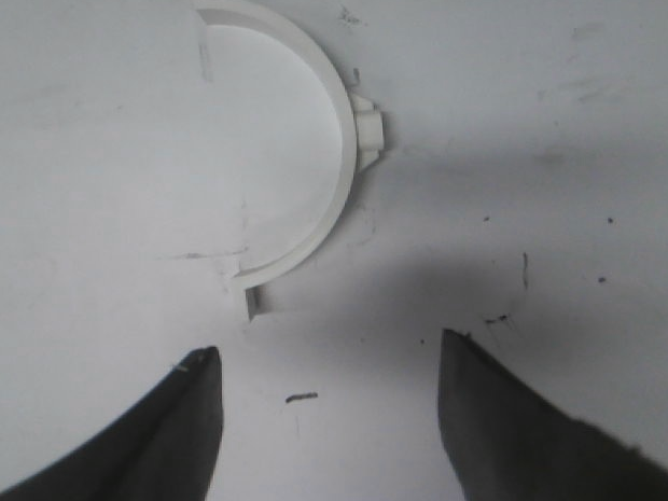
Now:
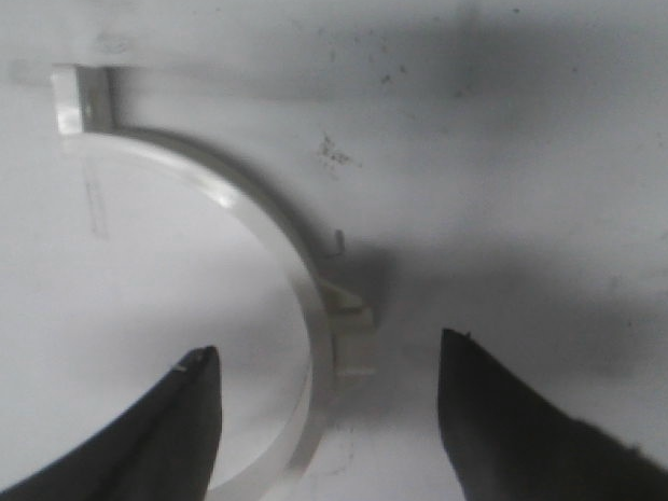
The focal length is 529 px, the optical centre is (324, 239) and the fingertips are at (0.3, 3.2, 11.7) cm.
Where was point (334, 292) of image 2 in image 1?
[356, 100]
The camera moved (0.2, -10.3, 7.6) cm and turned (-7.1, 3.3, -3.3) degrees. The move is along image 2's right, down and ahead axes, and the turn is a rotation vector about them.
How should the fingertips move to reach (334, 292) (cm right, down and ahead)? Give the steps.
In image 1: (356, 100)
Lens distortion: small
Without the rotation = (356, 100) rotated by (7.1, -3.3, 3.3) degrees = (336, 29)
Shift in y = 29 - 292 = -263 px
Pixels from centre = 29 - 239 = -210 px
Depth = (focal length * move down - pixels from centre * move ahead) / shift = (529 * (-10.3) - (-210) * 7.6) / (-263) = (-5448.7 - (-1596)) / (-263) = -3852.7 / (-263) = 14.6 cm
Right of the camera = (x - centre x) * depth / focal length = (334 - 324) * 14.6 / 529 = 0.3 cm
Down from the camera = (y - centre y) * depth / focal length = (292 - 239) * 14.6 / 529 = 1.5 cm
Offset = (right, down, depth) - fingertips = (0.3, 1.5, 14.6) - (0.3, 3.2, 11.7) = (0.0, -1.7, 2.9) cm
Would closing now pinch that exact spot? no
